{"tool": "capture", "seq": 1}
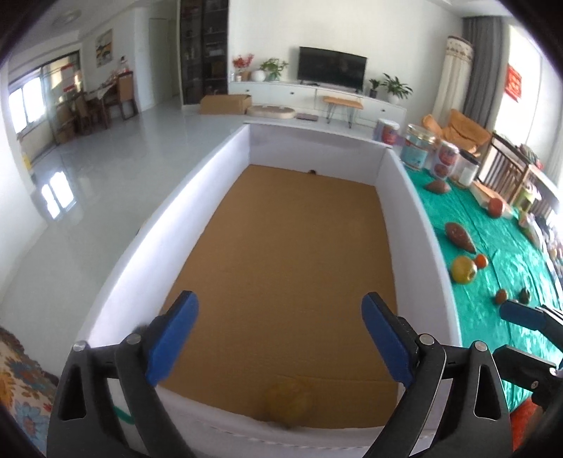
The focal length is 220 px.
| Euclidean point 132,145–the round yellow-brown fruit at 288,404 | 107 inches |
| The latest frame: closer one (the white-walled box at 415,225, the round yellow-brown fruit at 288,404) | the round yellow-brown fruit |
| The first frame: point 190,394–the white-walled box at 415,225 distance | 12 inches |
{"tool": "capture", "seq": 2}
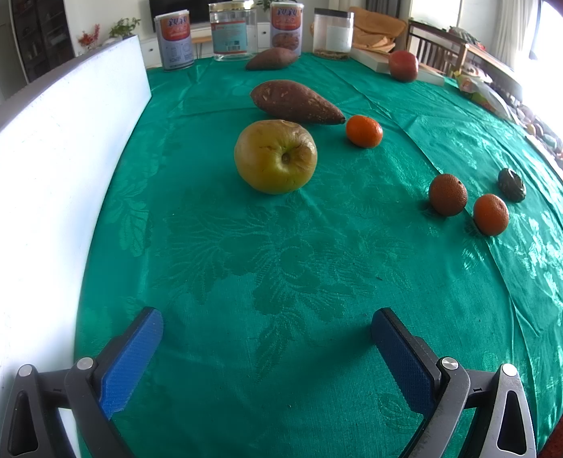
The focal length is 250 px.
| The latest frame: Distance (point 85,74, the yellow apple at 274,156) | 6 inches |
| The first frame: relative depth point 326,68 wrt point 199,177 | 75 inches |
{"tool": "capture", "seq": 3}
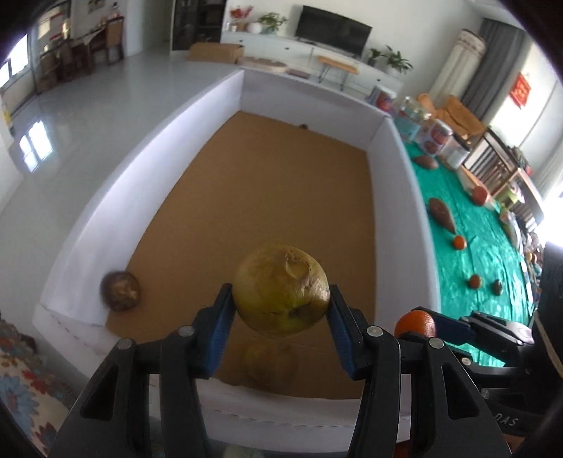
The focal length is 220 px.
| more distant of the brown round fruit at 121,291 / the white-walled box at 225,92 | the white-walled box |
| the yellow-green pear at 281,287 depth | 4 inches |
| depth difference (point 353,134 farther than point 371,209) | 3 inches |
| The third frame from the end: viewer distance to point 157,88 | 118 inches |
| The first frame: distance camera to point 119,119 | 105 inches |
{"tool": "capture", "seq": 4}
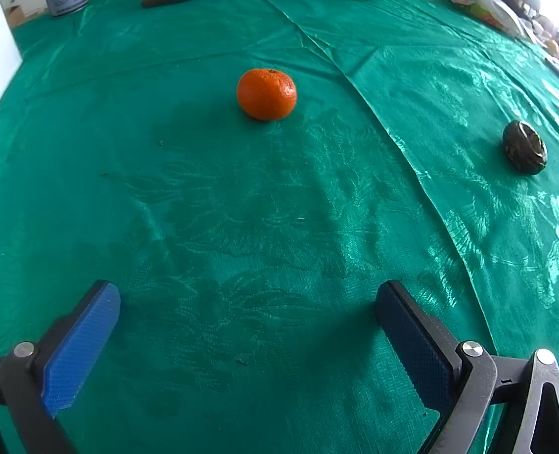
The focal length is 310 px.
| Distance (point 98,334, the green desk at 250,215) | 3 inches |
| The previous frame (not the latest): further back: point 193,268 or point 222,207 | point 222,207 |
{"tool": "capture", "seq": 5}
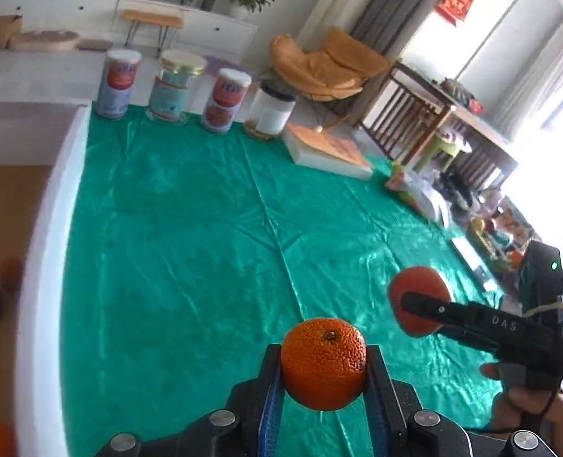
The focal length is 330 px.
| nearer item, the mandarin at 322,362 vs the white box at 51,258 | the mandarin |
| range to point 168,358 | 12 inches |
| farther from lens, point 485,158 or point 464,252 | point 485,158 |
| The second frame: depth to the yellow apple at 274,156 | 5 inches |
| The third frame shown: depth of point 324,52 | 75 inches |
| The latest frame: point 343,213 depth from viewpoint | 25 inches |
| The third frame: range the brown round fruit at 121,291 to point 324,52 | 114 inches |
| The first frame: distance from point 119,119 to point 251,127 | 159 inches |
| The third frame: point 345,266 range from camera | 10 inches |
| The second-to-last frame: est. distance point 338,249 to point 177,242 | 3 inches |
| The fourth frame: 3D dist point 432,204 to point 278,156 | 3 inches |
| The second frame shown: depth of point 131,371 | 3 inches |
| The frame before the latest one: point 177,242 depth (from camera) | 5 inches |
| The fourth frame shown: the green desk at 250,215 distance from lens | 5 inches |
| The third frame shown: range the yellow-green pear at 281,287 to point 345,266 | 7 inches |
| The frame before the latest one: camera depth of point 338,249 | 5 inches |
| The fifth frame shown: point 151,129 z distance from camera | 22 inches |
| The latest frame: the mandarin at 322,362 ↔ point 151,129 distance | 23 inches |
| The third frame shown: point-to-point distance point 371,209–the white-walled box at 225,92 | 12 inches |
